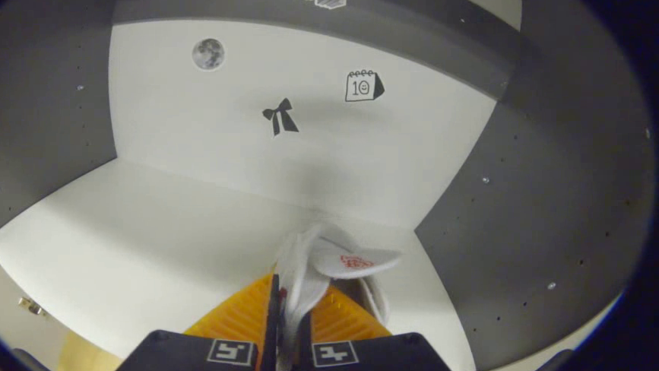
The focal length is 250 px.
In this image, the depth of the spot at pixel (488, 233) is roughly 21.0 centimetres.
Of the spot at pixel (228, 54) and the spot at pixel (375, 150), the shallower in depth is the spot at pixel (228, 54).
The spot at pixel (476, 172) has a depth from the camera of 25.4 centimetres.
